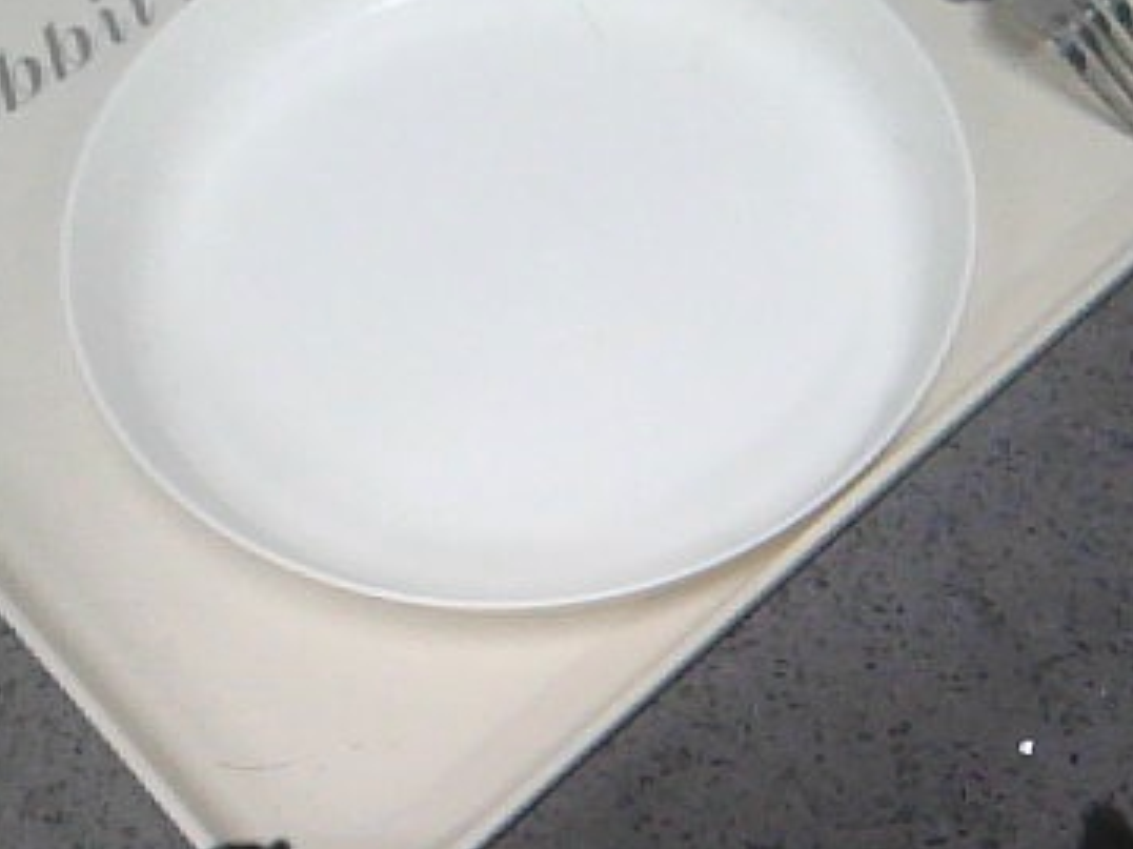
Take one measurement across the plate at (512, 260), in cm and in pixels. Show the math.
Real size ≈ 18.3 cm
Edge pixels: (64, 265), (970, 265)
Size in pixels = 970 - 64 = 906 px
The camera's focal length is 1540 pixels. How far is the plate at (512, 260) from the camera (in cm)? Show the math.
Distance from the camera = focal length * real size / size in pixels = 1540 * 18.3 / 906 = 31.1 cm
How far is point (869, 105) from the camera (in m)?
0.339
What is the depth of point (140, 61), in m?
0.335
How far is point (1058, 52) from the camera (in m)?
0.353
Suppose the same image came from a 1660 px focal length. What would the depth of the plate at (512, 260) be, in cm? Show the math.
Distance from the camera = focal length * real size / size in pixels = 1660 * 18.3 / 906 = 33.5 cm
